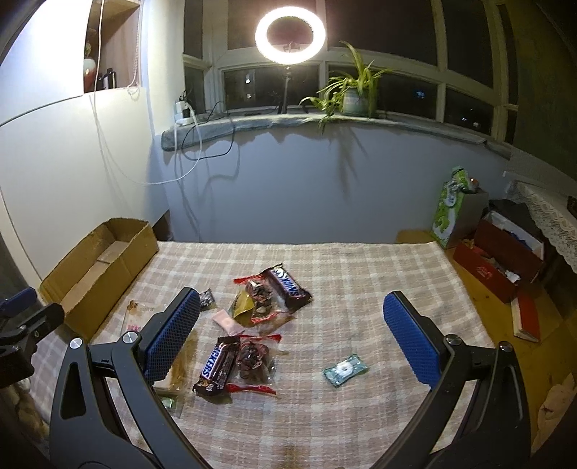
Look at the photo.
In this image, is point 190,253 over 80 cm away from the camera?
no
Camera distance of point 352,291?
I'd say 0.308 m.
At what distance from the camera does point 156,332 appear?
0.067 m, roughly.
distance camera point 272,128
0.677 m or so.
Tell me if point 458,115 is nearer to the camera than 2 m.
yes
